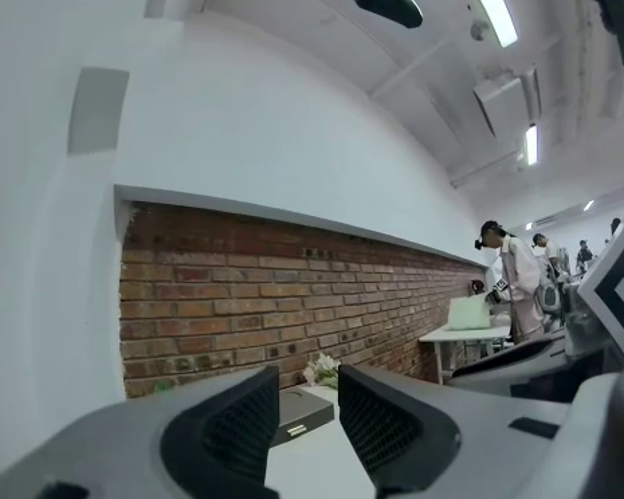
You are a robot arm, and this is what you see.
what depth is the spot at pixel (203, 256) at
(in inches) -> ~26.1 in
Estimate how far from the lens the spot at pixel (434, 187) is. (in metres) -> ~2.230 m
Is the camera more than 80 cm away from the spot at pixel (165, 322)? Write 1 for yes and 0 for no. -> 0
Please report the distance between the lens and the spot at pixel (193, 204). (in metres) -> ~0.623 m
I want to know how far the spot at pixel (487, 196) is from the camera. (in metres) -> ~3.897 m
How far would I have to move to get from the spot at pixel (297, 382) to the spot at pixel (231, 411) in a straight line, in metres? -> ~0.782 m
